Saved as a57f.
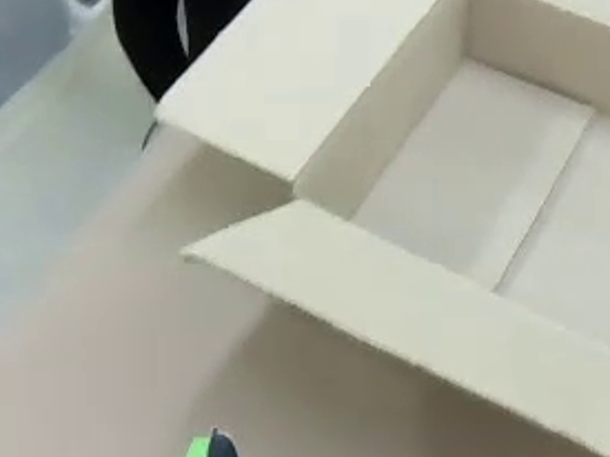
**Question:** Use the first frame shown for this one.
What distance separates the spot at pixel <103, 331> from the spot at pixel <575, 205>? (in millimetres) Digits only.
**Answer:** 368

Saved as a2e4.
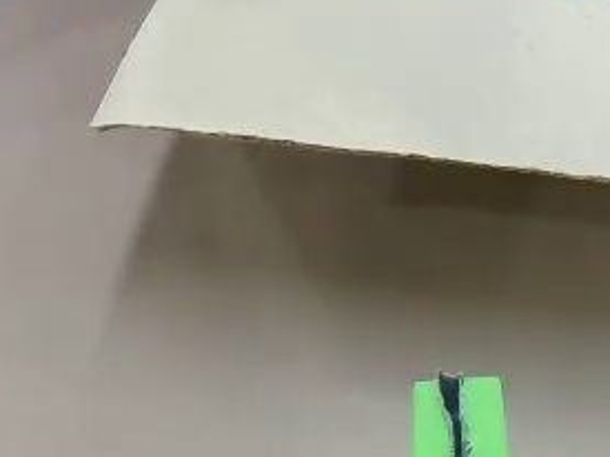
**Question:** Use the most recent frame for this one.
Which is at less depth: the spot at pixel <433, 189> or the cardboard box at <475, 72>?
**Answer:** cardboard box at <475, 72>

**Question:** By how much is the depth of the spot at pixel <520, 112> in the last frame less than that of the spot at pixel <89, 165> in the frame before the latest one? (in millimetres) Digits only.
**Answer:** 1464

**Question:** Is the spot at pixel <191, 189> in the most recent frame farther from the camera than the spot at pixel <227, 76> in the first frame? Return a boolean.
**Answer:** False

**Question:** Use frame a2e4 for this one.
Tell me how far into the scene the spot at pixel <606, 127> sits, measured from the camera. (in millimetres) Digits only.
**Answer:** 301

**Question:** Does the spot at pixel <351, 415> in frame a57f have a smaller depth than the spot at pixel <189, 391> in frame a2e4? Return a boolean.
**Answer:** False

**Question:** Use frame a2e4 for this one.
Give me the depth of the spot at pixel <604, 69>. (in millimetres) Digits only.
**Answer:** 323

